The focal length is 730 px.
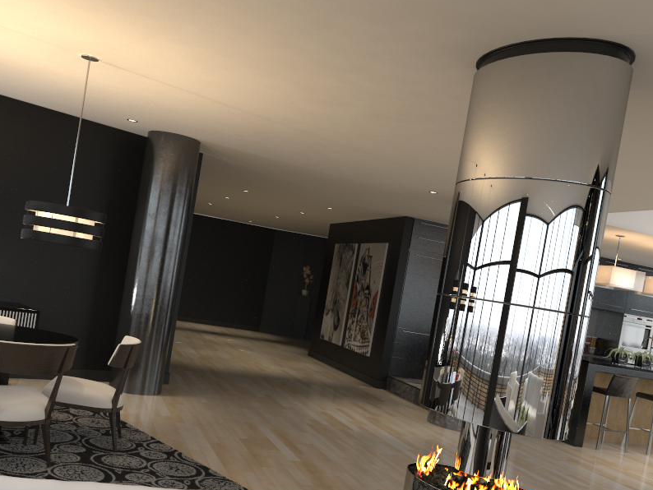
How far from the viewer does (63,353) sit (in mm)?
4501

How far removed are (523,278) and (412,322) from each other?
810 cm

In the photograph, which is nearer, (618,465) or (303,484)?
(303,484)

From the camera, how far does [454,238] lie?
3.75 metres

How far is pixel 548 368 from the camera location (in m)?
3.29

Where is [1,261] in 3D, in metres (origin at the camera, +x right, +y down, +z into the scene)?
(-3.20, 0.16, 7.22)

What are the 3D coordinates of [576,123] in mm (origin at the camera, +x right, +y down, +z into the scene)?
(1144, -550, 3364)

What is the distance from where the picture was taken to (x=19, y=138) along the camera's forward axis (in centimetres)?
729

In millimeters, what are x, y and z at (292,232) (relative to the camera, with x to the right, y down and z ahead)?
(-893, -320, 19196)

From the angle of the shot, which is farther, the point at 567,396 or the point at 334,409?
the point at 334,409

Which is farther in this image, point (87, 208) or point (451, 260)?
point (87, 208)

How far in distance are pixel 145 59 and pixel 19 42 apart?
35.6 inches

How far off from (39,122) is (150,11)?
3839 millimetres

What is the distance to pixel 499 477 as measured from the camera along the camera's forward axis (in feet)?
11.3

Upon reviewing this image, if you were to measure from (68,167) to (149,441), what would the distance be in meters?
3.34

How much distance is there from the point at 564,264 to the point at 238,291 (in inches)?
627

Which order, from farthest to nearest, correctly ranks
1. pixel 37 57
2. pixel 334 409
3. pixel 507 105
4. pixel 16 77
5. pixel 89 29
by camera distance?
pixel 334 409
pixel 16 77
pixel 37 57
pixel 89 29
pixel 507 105

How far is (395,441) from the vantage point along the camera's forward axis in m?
7.21

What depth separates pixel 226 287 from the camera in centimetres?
1876

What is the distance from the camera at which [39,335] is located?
5.05 metres

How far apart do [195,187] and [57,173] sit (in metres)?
1.59

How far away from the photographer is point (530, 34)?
347 centimetres

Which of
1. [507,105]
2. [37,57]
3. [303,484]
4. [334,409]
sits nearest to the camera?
[507,105]
